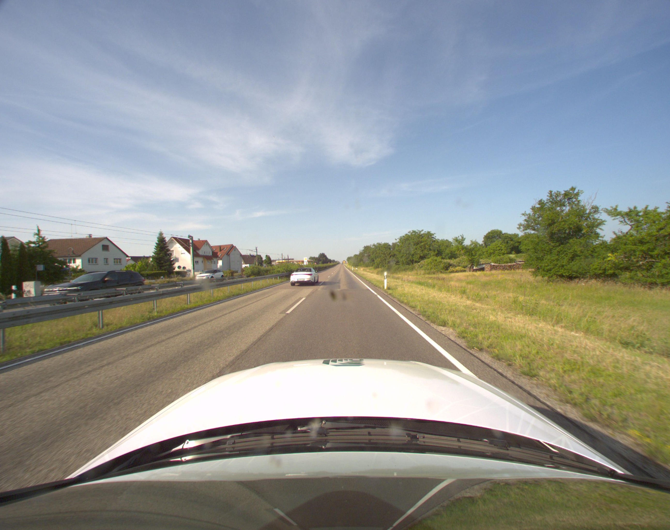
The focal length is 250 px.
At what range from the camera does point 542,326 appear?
7006mm

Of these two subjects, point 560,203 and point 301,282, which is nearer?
point 301,282

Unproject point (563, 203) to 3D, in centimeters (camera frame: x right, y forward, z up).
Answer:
(1743, 1954, 465)

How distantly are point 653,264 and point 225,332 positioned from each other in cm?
2099

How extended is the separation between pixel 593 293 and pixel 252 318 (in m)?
17.3

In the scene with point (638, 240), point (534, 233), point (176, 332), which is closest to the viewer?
point (176, 332)

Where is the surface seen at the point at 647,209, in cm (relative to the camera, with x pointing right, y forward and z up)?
(1682, 1371, 290)

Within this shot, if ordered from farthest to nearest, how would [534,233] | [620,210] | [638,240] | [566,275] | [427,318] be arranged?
[534,233] > [566,275] > [620,210] > [638,240] > [427,318]

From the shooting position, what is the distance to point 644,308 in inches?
406

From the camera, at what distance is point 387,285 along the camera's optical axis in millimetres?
19236

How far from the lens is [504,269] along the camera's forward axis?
44.0 m

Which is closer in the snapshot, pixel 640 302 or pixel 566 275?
pixel 640 302

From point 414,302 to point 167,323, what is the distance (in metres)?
8.37

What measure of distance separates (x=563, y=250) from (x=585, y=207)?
12.3 feet

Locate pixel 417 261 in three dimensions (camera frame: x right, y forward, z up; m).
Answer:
(19.93, 64.22, 0.59)

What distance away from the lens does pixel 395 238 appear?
7000 cm

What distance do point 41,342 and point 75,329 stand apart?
110cm

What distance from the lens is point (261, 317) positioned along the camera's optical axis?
7605 millimetres

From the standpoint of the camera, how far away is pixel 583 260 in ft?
53.4

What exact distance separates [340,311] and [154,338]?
4928 millimetres

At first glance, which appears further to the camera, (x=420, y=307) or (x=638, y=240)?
(x=638, y=240)

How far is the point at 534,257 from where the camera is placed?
18602 millimetres

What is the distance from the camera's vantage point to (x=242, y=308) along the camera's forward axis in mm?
9318
